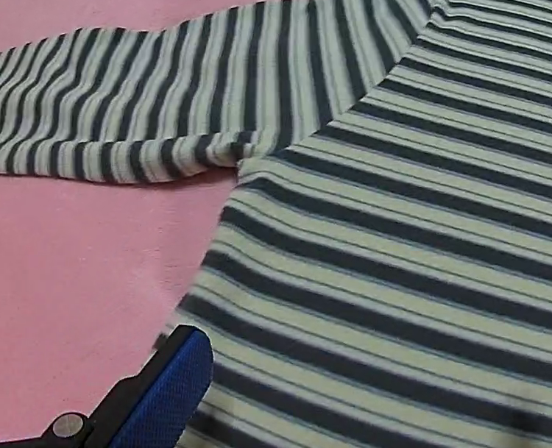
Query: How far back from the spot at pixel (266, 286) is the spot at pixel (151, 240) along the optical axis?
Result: Looks like 2.7 cm.
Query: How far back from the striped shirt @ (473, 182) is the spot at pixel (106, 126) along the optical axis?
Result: Looks like 6.6 cm.
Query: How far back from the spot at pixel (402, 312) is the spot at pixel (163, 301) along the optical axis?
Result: Looks like 2.5 cm.
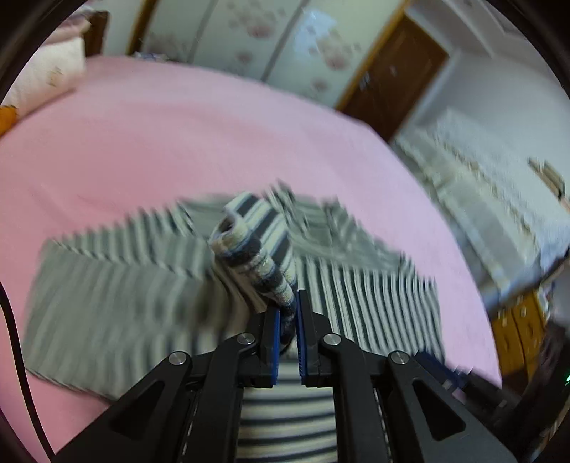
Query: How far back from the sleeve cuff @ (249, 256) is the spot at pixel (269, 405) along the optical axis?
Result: Looks like 4.9 cm.
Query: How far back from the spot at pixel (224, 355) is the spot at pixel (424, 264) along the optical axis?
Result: Looks like 33.1 cm.
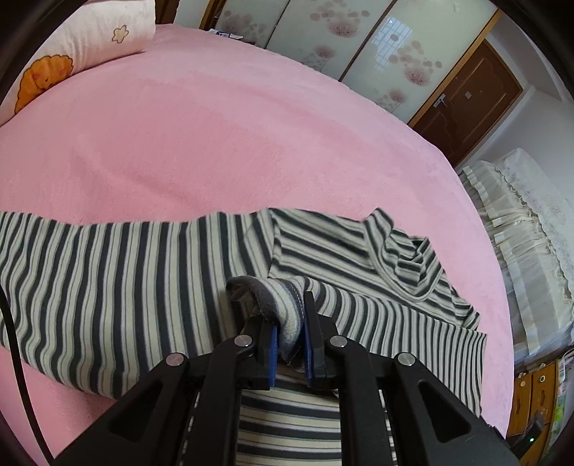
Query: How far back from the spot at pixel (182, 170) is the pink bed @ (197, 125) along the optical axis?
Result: Looks like 5.0 cm.
